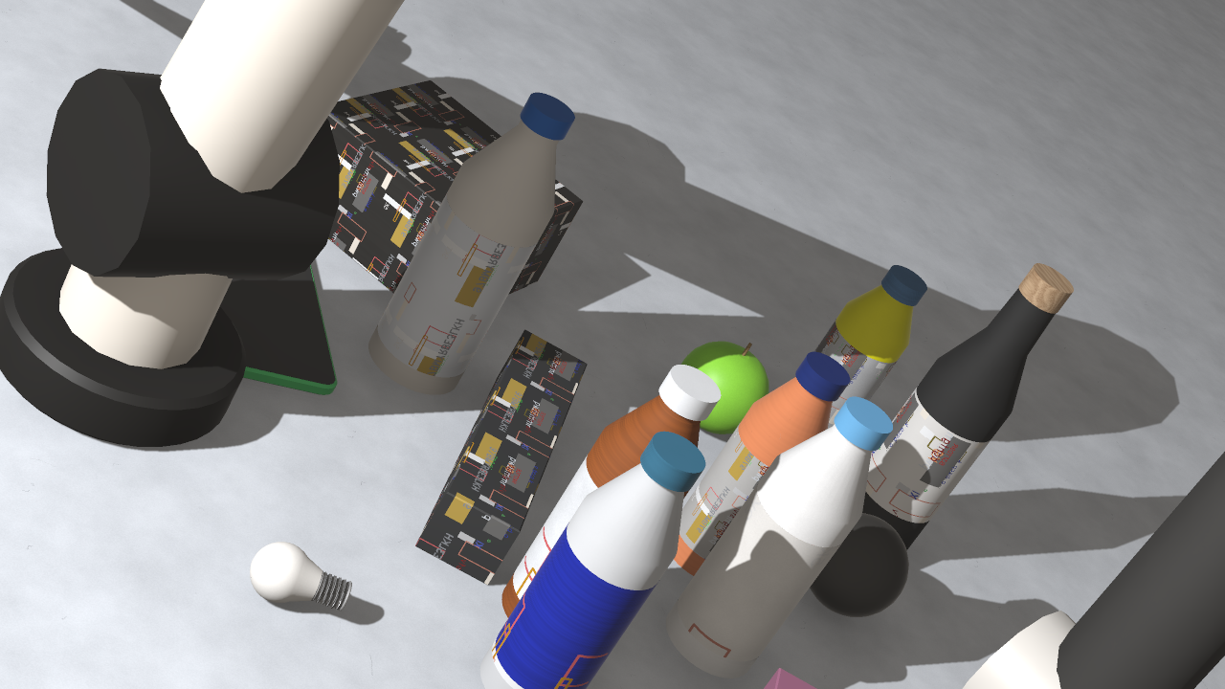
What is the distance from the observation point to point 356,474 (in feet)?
3.590

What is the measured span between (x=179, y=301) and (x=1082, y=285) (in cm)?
114.6

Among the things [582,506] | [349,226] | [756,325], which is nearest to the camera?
[582,506]

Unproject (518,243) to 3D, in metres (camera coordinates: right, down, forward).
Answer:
(-0.057, -0.061, 1.137)

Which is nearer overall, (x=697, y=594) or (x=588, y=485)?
(x=588, y=485)

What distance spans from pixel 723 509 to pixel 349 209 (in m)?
0.330

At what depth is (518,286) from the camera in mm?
1344

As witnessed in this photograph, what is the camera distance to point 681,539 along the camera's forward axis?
1.175 m

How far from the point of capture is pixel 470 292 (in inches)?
45.29

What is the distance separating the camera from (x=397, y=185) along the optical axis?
4.079ft

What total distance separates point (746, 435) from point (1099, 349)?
0.758 m

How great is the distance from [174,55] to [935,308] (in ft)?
2.941

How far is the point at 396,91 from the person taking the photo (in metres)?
1.331

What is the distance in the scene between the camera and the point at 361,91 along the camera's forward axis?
1.479m

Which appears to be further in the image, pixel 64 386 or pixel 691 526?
pixel 691 526

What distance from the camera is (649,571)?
94.7 centimetres

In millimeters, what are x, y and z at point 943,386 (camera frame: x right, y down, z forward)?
(216, 27, 1233)
